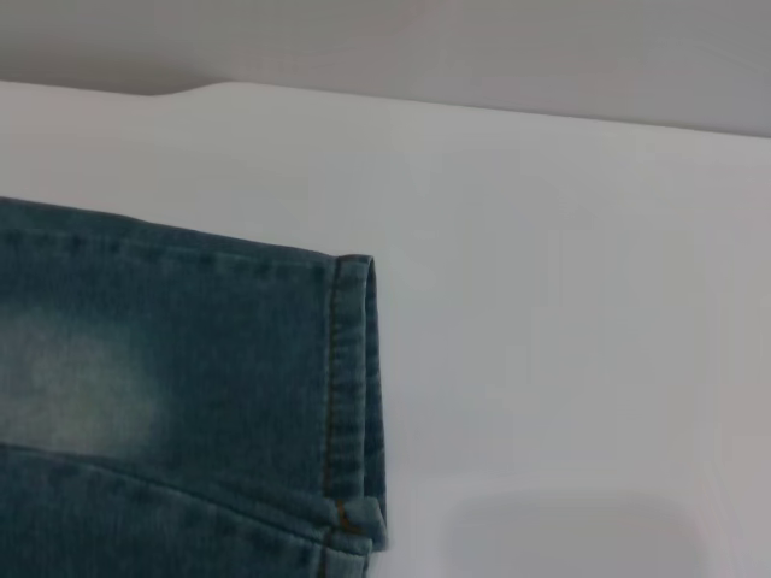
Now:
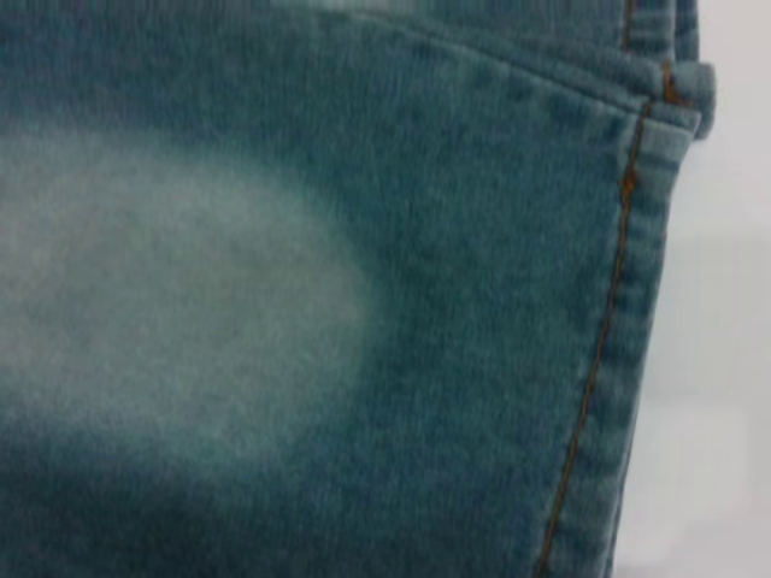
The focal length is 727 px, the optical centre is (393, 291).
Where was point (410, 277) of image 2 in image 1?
out of view
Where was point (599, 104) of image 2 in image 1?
[290, 536]
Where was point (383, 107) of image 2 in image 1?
[106, 548]
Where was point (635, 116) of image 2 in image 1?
[319, 545]
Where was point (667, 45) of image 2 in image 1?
[358, 464]
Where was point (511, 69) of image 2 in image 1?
[218, 509]
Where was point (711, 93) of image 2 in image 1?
[378, 521]
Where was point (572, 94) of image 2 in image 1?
[269, 528]
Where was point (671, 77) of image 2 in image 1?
[344, 512]
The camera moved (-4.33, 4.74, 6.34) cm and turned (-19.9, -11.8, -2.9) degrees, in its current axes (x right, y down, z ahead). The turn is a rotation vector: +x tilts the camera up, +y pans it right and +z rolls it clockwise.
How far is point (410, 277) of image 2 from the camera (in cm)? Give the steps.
Match in image 1: out of view, so can't triangulate
Estimated depth: about 22.5 cm
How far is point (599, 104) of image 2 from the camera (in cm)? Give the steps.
Match in image 1: (290, 536)
Lens distortion: small
Corrected for the turn = (290, 536) rotated by (19.9, 11.8, 2.9) degrees = (438, 272)
Shift in y = 272 - 104 = 168 px
Pixels from centre = 272 - 291 = -19 px
Depth = (focal length * move down - pixels from centre * move ahead) / shift = (727 * 4.74 - (-19) * 6.34) / 168 = (3445.98 - (-120.46)) / 168 = 3566.44 / 168 = 21.2 cm
